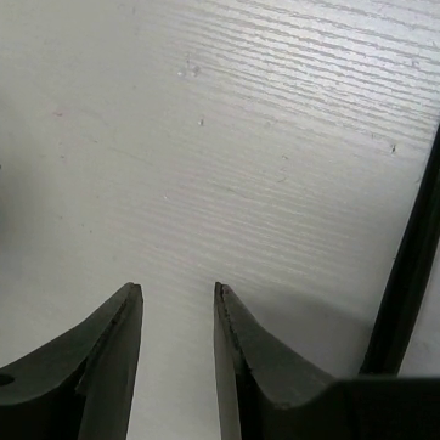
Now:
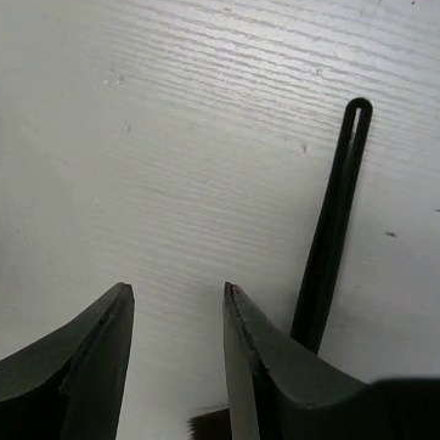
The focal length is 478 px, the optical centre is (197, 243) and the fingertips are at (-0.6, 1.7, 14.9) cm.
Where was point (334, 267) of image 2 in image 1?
[421, 280]
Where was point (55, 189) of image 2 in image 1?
[122, 184]
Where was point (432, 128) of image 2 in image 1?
out of view
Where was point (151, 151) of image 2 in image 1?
[224, 147]
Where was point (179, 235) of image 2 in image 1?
[249, 236]
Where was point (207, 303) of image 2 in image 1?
[274, 310]
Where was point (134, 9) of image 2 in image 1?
out of view
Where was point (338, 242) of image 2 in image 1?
[428, 253]
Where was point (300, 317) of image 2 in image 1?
[379, 333]
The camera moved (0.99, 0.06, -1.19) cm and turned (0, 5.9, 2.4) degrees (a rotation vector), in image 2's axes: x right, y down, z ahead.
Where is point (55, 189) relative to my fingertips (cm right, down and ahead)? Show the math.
In image 1: (122, 184)
Lens distortion: small
With the camera's turn undone = (122, 184) rotated by (0, -5.9, -2.4) degrees = (68, 187)
Disparity in x = 68 − 55 = 13 px
Pixels from centre = 68 − 197 = -129 px
Depth = (focal length × move right − pixels from centre × move ahead) / disparity = (478 × 0.99 − (-129) × (-1.19)) / 13 = (473.22 − 153.51) / 13 = 319.71 / 13 = 24.6 cm
Right of the camera = (x − centre x) × depth / focal length = (55 − 197) × 24.6 / 478 = -7.3 cm
Down from the camera = (y − centre y) × depth / focal length = (189 − 243) × 24.6 / 478 = -2.8 cm
Offset = (right, down, depth) − fingertips = (-7.3, -2.8, 24.6) − (-0.6, 1.7, 14.9) = (-6.7, -4.5, 9.7) cm
Would closing now pinch that exact spot? no
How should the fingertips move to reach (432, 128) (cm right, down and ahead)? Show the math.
In image 1: out of view, so can't triangulate
Depth ≈ 19.3 cm
Right of the camera = (x − centre x) × depth / focal length = (432 − 197) × 19.3 / 478 = 9.5 cm
Down from the camera = (y − centre y) × depth / focal length = (128 − 243) × 19.3 / 478 = -4.6 cm
Offset = (right, down, depth) − fingertips = (9.5, -4.6, 19.3) − (-0.6, 1.7, 14.9) = (10.1, -6.3, 4.4) cm
Would closing now pinch that exact spot? no
